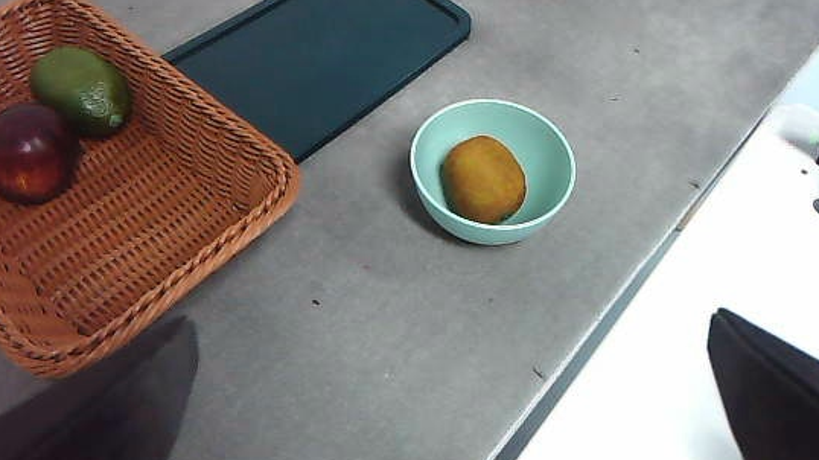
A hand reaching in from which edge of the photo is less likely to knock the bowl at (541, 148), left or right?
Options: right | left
left
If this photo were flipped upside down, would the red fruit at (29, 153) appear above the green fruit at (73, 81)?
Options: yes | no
yes
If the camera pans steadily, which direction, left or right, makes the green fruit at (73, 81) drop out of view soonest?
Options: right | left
right
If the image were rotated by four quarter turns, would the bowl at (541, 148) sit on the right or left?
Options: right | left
right
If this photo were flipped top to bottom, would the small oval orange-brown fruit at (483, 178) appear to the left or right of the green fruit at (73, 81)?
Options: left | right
right
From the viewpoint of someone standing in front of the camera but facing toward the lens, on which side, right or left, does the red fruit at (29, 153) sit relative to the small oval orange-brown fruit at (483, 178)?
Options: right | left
right
